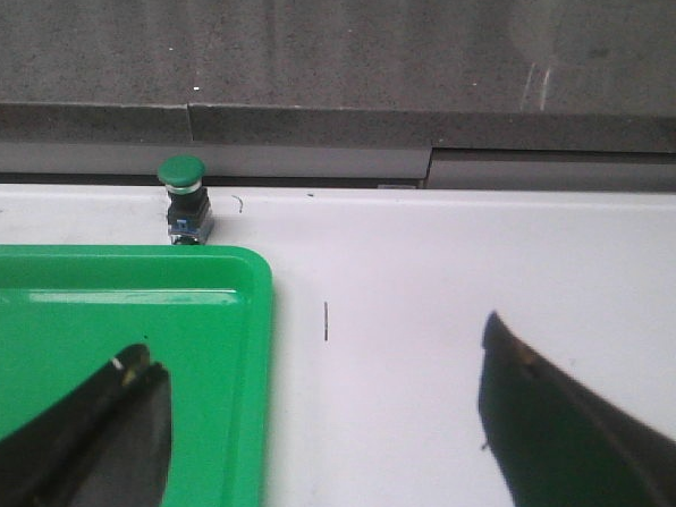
**how much further does the gripper need to advance to be level with the green tray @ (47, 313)**
Depth-wise, along the approach, the green tray lies in front of the fingers by 28.8cm.

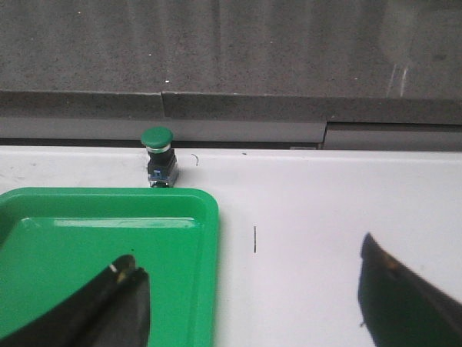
**how much further does the gripper need to advance to be level with the green tray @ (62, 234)**
Depth-wise, along the approach, the green tray lies in front of the fingers by 28.8cm.

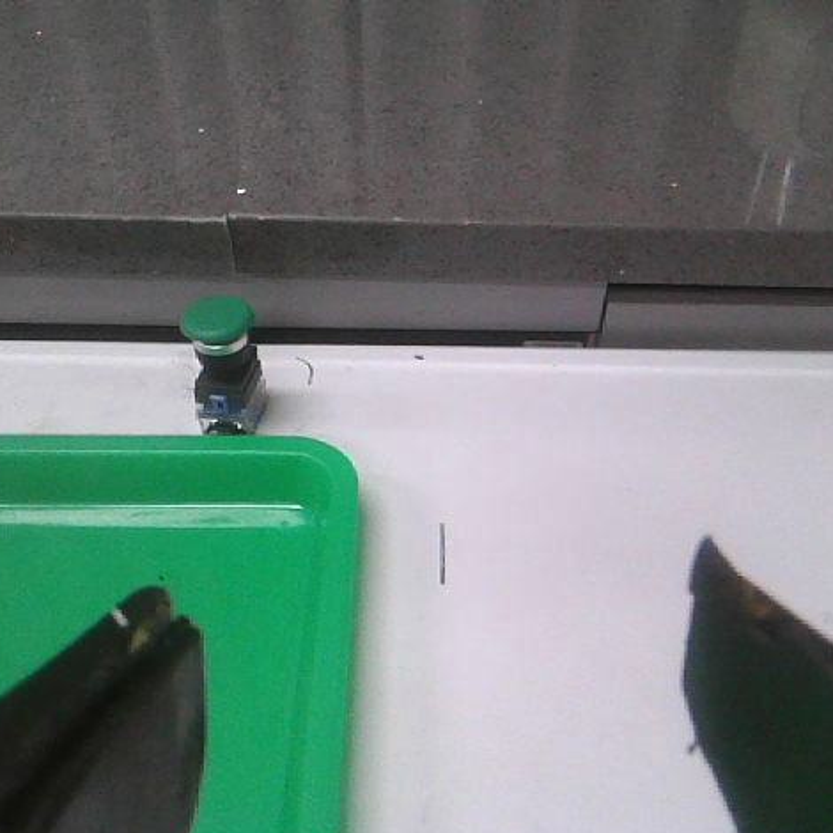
**how much further does the gripper need to advance to be level with the green tray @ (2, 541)**
Depth-wise, along the approach, the green tray lies in front of the fingers by 28.9cm.

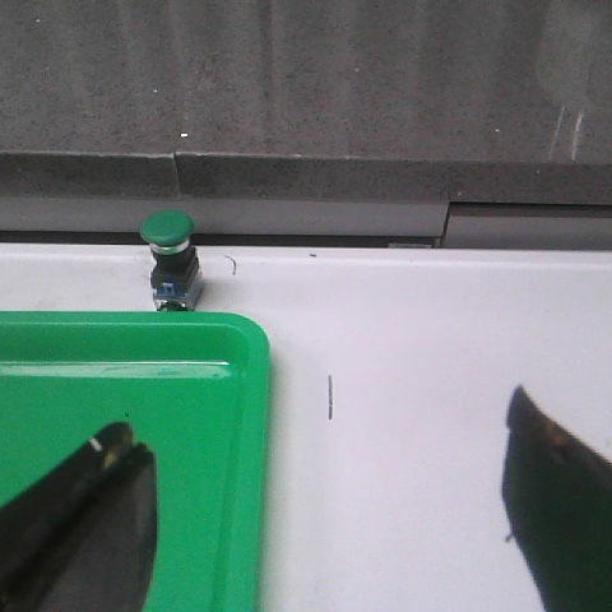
**how much further does the gripper need to advance to be level with the green tray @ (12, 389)**
Depth-wise, along the approach, the green tray lies in front of the fingers by 28.7cm.

